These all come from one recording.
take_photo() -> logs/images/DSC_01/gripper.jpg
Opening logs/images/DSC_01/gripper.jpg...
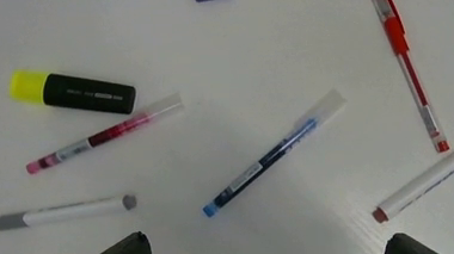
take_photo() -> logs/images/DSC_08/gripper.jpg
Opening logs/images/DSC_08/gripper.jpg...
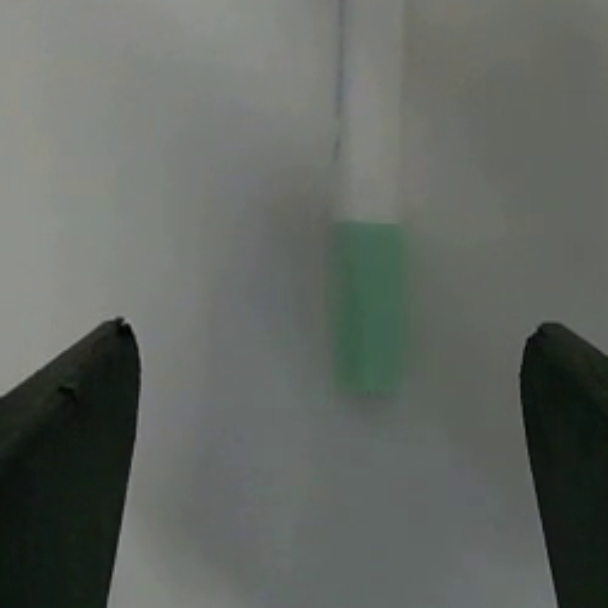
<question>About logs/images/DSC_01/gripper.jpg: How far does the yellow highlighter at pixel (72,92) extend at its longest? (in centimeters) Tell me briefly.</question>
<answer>Somewhere around 10.8 centimeters.</answer>
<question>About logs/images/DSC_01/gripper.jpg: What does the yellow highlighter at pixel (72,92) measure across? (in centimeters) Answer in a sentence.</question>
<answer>That'd be about 2.7 centimeters.</answer>
